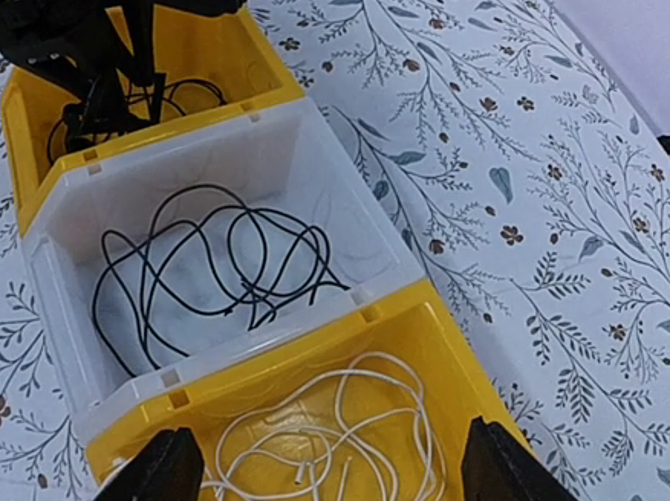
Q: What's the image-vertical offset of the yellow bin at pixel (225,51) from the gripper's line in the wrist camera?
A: Should be 2.2cm up.
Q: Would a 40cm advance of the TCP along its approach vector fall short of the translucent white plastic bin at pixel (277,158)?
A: no
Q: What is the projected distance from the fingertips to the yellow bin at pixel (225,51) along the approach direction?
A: Still 30.2cm.
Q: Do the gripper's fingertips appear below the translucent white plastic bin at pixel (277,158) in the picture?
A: Yes.
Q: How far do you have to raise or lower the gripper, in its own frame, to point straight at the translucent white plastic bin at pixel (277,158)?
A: The gripper should go 2.6cm down.
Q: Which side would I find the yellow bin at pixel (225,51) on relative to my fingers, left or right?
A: I'd say left.
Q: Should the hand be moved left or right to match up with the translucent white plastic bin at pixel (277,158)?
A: Should be left.
